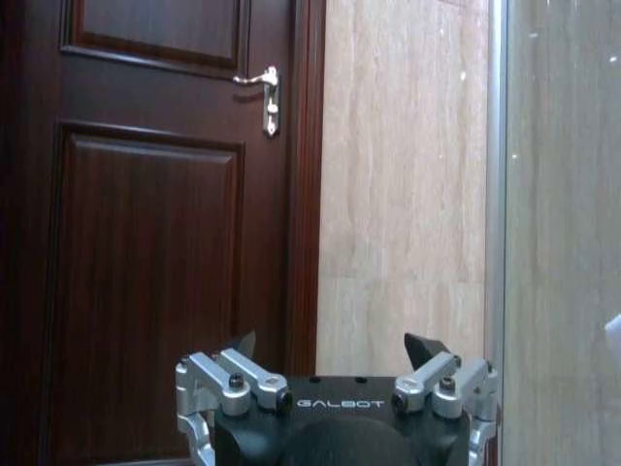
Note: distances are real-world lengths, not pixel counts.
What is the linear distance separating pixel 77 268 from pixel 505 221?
112.9 centimetres

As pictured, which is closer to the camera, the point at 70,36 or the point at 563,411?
the point at 70,36

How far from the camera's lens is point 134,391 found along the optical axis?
784mm

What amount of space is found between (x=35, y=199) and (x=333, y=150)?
723mm

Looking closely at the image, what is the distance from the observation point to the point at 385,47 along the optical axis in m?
0.867

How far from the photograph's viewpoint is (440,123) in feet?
2.945

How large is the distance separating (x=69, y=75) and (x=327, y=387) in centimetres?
94.5

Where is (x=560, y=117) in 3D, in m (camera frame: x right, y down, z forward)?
(0.783, -0.280, 1.007)

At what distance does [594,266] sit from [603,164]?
25.4 centimetres

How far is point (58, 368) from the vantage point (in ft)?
2.451

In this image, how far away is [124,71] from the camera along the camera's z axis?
0.800 m

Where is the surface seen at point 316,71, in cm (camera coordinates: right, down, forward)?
(0.2, -31.0, 79.7)

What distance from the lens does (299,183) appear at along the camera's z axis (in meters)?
0.781

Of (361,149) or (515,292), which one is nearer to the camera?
(361,149)

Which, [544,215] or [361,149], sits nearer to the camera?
[361,149]

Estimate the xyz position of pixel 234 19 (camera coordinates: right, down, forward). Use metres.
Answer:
(-0.227, -0.447, 0.871)

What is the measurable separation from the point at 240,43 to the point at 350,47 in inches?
12.05

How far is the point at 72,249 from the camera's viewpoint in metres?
0.760

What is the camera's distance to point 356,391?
13.4cm

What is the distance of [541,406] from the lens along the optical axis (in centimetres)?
92.4

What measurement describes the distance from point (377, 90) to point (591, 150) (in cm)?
75.1
